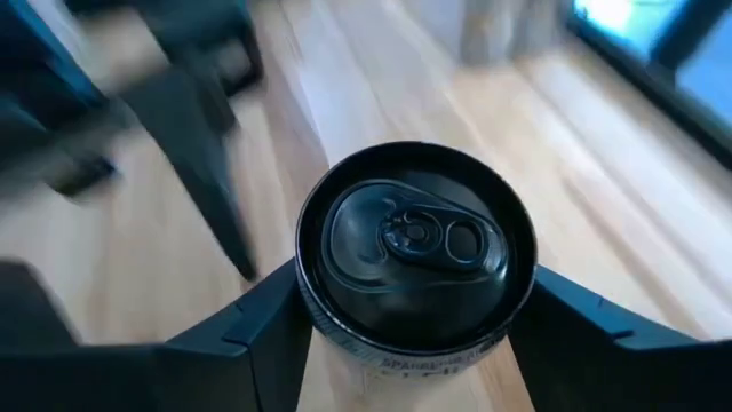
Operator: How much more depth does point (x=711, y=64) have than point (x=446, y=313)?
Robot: About 12.6 in further away.
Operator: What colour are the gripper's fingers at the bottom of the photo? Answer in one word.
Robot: Black
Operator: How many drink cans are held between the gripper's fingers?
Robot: One can
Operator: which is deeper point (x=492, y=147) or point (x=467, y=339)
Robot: Point (x=492, y=147), I'd say.
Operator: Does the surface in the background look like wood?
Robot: Yes, it has a light wood look.
